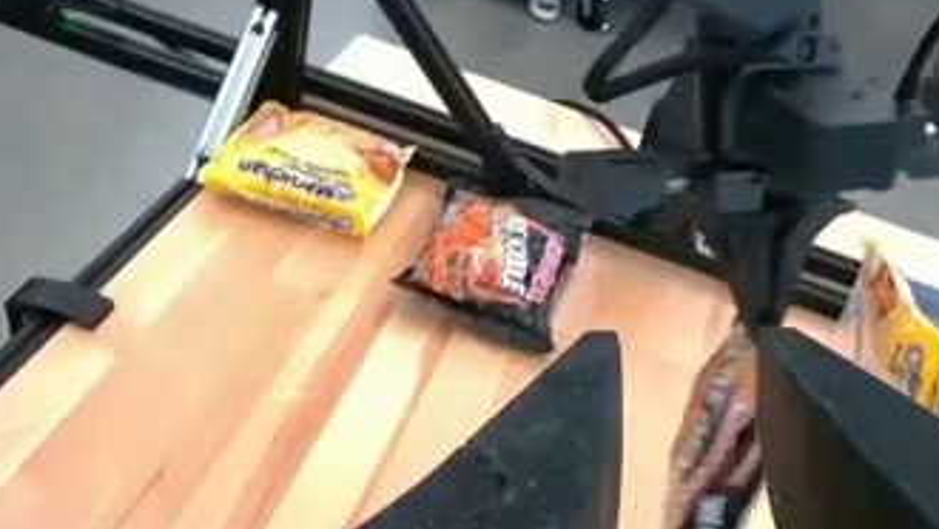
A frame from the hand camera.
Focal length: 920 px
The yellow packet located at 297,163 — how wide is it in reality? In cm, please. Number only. 13.6
